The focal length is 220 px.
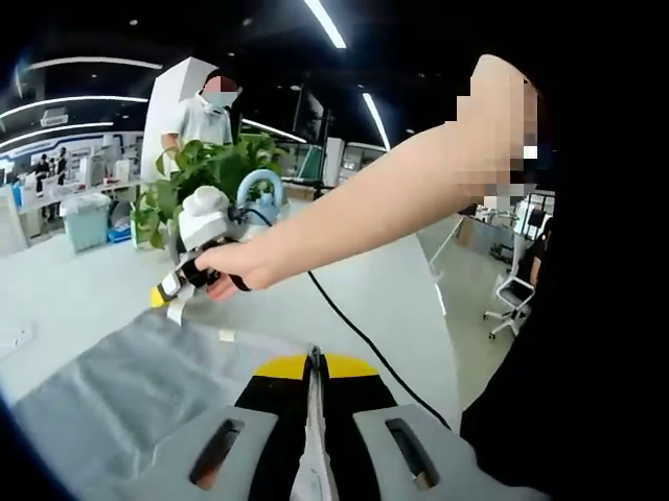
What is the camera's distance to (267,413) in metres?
0.057

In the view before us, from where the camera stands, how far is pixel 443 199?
0.162 meters

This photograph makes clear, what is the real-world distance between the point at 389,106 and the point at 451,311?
348.4cm

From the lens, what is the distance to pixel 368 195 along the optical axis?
181 mm

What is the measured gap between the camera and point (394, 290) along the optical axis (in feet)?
1.556

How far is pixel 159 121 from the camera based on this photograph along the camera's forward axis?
206.0 cm

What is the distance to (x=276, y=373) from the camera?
8.7 centimetres

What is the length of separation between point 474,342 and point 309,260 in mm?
1893

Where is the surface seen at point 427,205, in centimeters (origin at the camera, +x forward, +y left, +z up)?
(16.8, -8.7, 4.1)

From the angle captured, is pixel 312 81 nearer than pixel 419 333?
No

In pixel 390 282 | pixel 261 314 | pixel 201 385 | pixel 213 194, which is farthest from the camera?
pixel 390 282

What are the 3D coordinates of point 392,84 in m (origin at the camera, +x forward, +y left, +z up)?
(2.461, -1.032, 2.536)

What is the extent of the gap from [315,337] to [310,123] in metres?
1.563

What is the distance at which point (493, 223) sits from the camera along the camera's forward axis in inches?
166.90

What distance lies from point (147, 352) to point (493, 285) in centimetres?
368.6

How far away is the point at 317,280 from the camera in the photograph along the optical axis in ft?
1.524

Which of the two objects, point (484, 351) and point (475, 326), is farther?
point (475, 326)
